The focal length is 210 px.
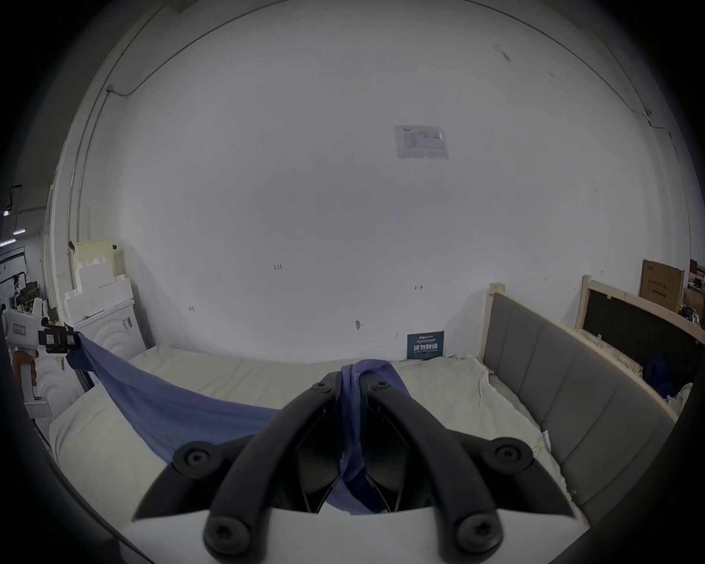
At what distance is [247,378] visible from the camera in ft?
2.613

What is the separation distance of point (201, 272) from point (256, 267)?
37.6 cm

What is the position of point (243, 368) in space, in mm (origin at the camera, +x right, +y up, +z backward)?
(-535, -421, -878)

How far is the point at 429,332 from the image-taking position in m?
0.897

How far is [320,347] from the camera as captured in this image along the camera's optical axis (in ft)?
3.133

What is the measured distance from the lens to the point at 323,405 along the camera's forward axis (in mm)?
72

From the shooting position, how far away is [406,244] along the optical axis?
828 millimetres

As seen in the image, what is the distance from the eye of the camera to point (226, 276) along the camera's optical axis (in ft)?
3.045

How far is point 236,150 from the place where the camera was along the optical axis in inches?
31.09

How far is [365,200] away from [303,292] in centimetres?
47.6

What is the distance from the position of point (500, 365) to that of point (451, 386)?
211 mm

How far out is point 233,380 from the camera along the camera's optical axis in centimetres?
76.5

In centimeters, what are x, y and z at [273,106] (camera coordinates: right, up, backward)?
(-38.9, 85.9, -72.9)

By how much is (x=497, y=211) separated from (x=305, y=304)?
3.190ft

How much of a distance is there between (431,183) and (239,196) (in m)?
0.863

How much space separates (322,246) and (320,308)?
27.2cm

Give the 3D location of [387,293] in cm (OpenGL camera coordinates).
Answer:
(14.5, -4.5, -87.8)

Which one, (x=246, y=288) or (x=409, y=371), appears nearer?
(x=409, y=371)

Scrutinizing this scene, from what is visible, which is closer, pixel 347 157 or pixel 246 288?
pixel 347 157

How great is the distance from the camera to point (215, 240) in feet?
2.937

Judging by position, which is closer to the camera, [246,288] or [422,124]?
[422,124]
